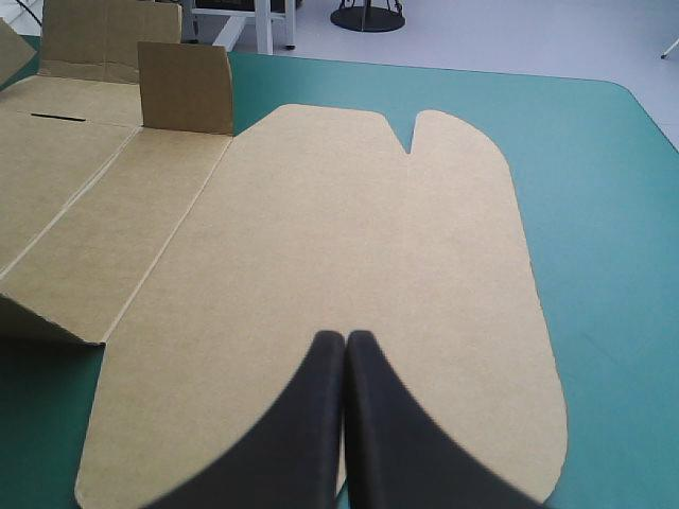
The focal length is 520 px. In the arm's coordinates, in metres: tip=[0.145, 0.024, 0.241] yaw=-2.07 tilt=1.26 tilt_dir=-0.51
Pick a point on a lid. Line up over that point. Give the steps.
Lid: pixel (350, 212)
Going straight down, the gripper lands: below the image
Offset right in the image ≈ 0.015 m
Offset up in the image ≈ 0.286 m
Image right, in the arm's axes = (cos(yaw), sin(yaw)) = (cos(-2.07), sin(-2.07)) = (-0.479, -0.878)
Image up, in the arm's axes = (-sin(yaw), cos(yaw)) = (0.878, -0.479)
Move = offset right × image right + offset up × image up = 0.015 × (-0.479, -0.878) + 0.286 × (0.878, -0.479) = (0.244, -0.150) m
Goal = tip + move = (0.145, 0.024) + (0.244, -0.150) = (0.389, -0.126) m
Distance to move = √(0.244² + (-0.150)²) = 0.286 m
Lined up to begin with (within 0.02 m)? 0.286 ≥ 0.02, so no
